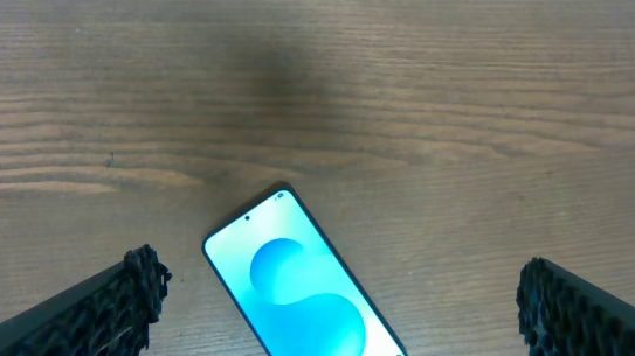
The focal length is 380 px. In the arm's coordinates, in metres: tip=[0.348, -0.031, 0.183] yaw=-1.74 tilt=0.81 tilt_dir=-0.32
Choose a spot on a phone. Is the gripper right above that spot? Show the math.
Phone: pixel (305, 305)
Where the gripper would land: (298, 281)
Gap right in the image ≈ 0.006 m
Gap up in the image ≈ -0.015 m
Image right, in the arm's axes = (cos(yaw), sin(yaw)) = (cos(-1.74), sin(-1.74)) = (-0.168, -0.986)
Image up, in the arm's axes = (-sin(yaw), cos(yaw)) = (0.986, -0.168)
Move = gap right · image right + gap up · image up = 0.006 · (-0.168, -0.986) + (-0.015) · (0.986, -0.168) = (-0.016, -0.003) m
Target = tip + move = (0.348, -0.031) + (-0.016, -0.003) = (0.332, -0.034) m
Distance to move = √((-0.016)² + (-0.003)²) = 0.016 m
Lined up (within 0.02 m)? 0.016 < 0.02, so yes
